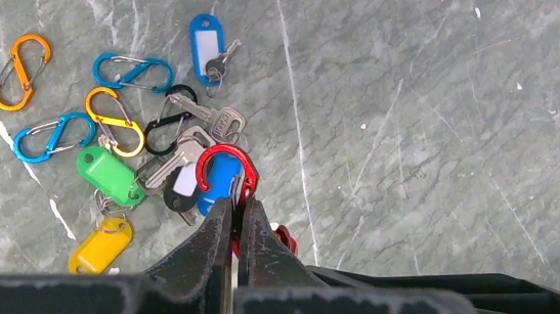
Q1. Is the green tag seen at (110,177) found to the left or right of the blue tag seen at (206,43) in this wrist-cam image?
A1. left

Q2. Looking at this image, is the yellow tag seen at (101,243) placed to the right or the left of the blue tag seen at (206,43)?
A2. left

Q3. Moving the green tag seen at (110,177) toward the yellow tag seen at (101,243): up or down, as seen in the picture?
A3. down

